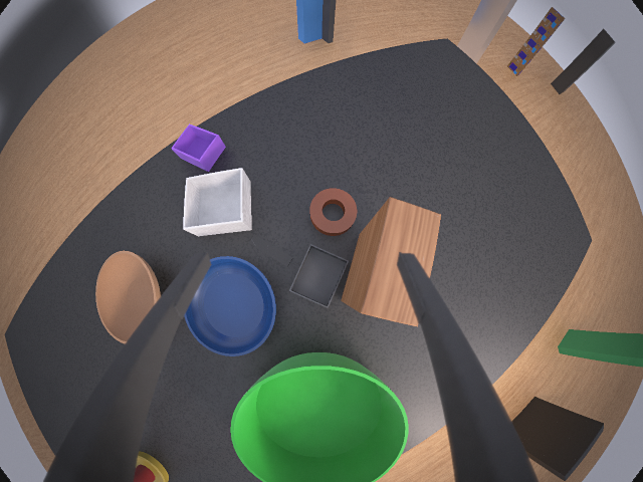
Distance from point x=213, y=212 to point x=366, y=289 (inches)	10.7 inches
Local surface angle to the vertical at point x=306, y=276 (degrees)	90 degrees
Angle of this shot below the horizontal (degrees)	80 degrees
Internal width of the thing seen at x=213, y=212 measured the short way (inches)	2.9 inches
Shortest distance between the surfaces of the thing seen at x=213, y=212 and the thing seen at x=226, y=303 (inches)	1.5 inches
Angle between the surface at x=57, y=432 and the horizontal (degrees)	0 degrees
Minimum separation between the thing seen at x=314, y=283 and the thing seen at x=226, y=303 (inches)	0.8 inches
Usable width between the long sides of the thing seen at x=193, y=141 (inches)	1.8 inches
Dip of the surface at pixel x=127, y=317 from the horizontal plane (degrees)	31 degrees
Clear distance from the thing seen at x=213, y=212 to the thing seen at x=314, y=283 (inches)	3.5 inches
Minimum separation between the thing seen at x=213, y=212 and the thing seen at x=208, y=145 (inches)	1.2 inches
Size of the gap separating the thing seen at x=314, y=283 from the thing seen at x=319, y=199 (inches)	0.9 inches
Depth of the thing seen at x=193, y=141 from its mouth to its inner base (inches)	1.4 inches
